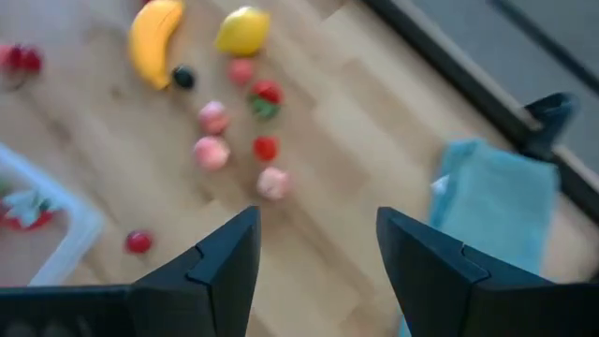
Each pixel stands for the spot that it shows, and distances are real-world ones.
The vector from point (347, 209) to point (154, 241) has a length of 19cm.
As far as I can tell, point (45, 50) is 33cm from the camera.
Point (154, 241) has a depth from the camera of 29cm.
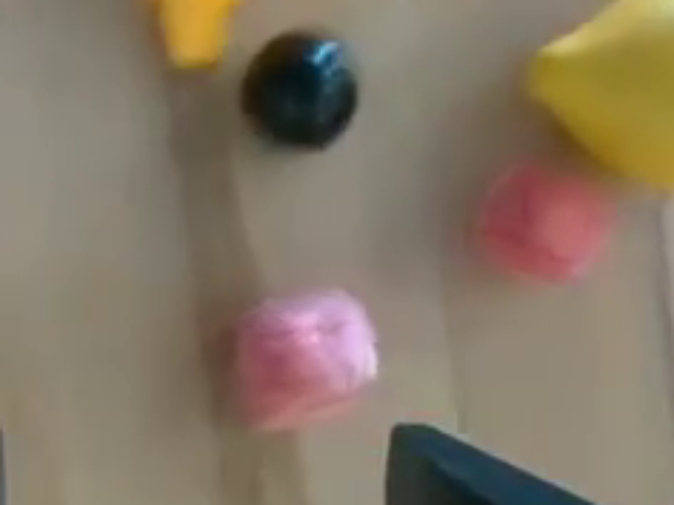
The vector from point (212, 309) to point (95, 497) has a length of 5cm.
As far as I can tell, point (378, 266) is 21cm from the camera.
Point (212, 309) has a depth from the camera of 20cm.
